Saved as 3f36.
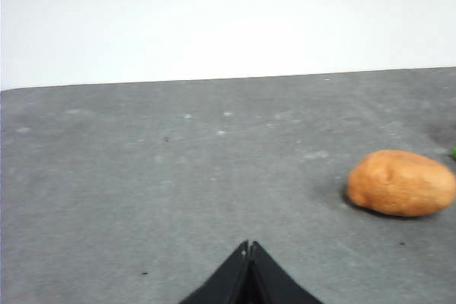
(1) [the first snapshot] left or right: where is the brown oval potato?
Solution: right
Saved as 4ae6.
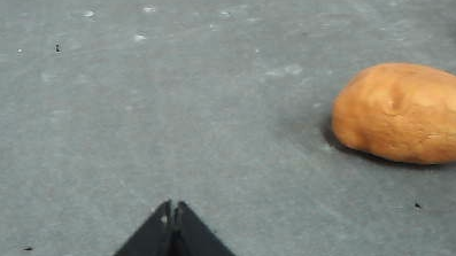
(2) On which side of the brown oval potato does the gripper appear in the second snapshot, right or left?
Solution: left
